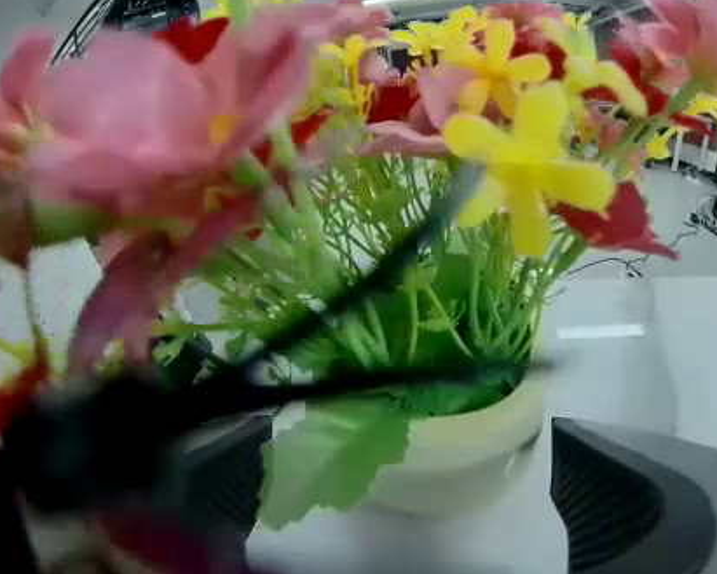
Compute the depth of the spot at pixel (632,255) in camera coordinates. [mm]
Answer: Somewhere near 779 millimeters.
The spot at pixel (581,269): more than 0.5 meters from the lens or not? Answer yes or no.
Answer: yes
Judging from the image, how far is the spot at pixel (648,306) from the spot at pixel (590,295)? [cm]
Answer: Around 20.0 centimeters, point to point.
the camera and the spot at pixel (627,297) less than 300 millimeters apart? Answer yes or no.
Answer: no
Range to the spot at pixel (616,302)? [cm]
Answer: Approximately 58.5 centimeters.
